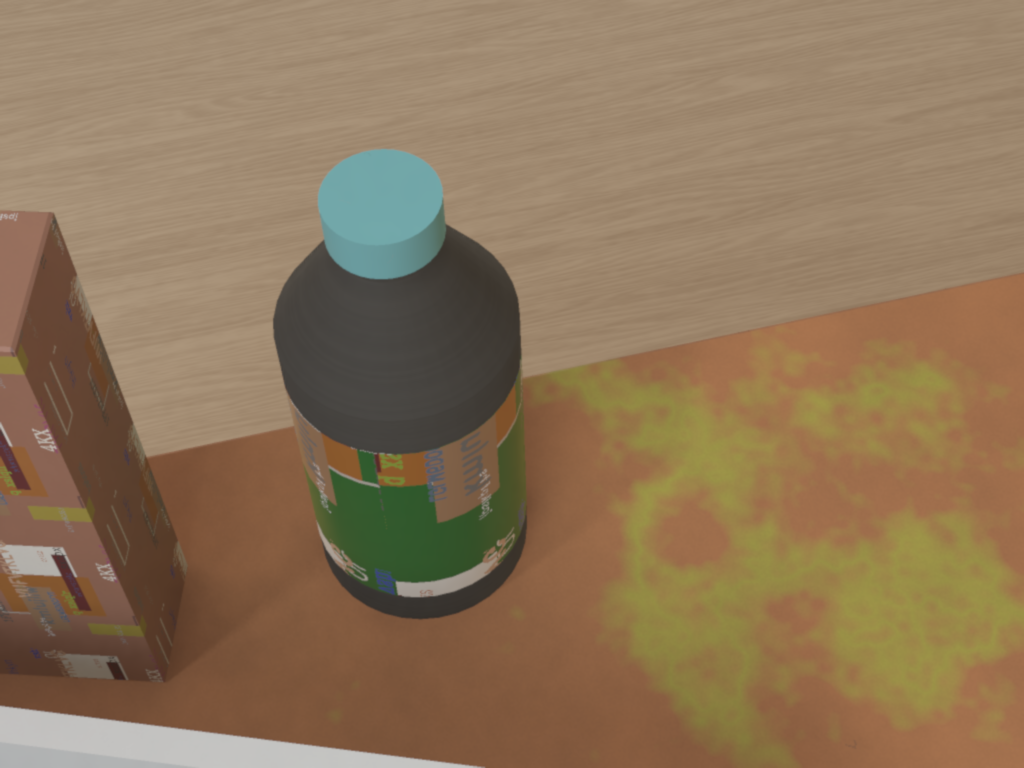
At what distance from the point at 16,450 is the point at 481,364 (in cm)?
11.5

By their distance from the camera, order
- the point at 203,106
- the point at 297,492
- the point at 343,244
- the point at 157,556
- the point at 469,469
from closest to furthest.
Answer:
the point at 343,244
the point at 469,469
the point at 157,556
the point at 297,492
the point at 203,106

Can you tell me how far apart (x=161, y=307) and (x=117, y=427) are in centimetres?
95.6

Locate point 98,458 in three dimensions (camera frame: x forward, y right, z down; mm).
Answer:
(440, -105, 19)

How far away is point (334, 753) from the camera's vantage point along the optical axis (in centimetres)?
42.5

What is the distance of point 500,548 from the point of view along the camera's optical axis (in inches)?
20.26

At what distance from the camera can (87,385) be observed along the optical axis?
42.8cm

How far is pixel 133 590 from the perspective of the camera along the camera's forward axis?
47.8cm

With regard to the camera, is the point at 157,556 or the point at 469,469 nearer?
the point at 469,469

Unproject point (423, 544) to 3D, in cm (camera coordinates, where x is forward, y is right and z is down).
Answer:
(48.9, -2.5, 4.5)

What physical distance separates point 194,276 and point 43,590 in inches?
37.73

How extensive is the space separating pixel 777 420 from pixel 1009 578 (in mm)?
88

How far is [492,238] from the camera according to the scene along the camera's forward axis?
1.43m

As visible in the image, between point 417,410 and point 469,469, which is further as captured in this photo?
point 469,469

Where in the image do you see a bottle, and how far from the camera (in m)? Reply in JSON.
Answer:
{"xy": [406, 393], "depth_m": 0.433}

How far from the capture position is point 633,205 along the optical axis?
4.727 feet

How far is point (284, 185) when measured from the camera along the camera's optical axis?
1.46 meters

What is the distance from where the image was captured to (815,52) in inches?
60.41
